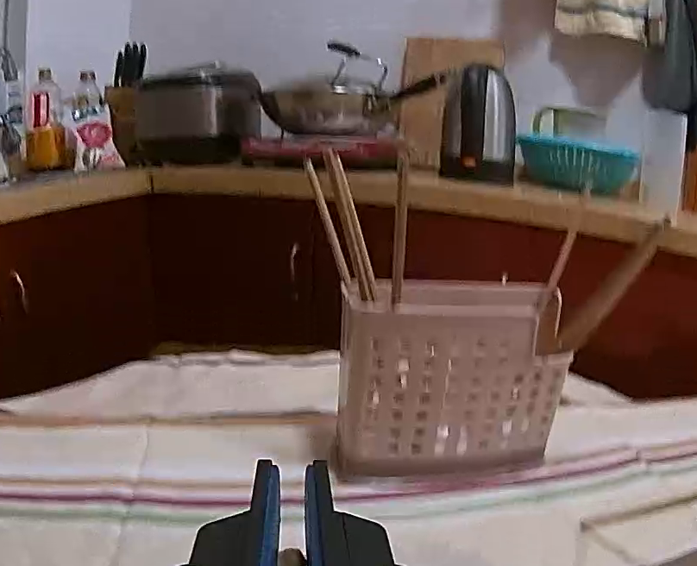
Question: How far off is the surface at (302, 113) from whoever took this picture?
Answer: 106.4 centimeters

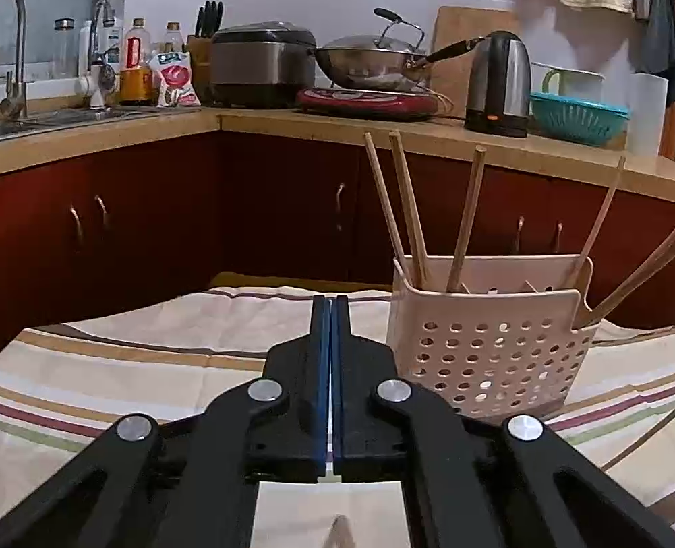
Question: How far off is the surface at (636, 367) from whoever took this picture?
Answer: 39.9 centimeters

